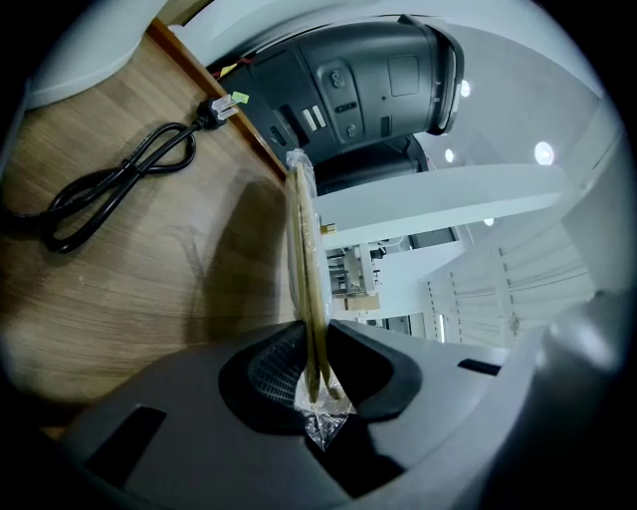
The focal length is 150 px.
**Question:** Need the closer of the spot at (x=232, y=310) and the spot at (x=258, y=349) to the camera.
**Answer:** spot at (x=258, y=349)

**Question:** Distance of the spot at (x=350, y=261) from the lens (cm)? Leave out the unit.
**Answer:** 101.1

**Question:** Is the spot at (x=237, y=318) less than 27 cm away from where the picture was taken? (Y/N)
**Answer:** Y

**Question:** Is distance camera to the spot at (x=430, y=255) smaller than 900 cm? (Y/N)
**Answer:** Y

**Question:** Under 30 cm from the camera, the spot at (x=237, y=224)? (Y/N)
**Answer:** Y

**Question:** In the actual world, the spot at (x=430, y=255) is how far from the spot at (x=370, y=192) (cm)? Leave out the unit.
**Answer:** 451.2

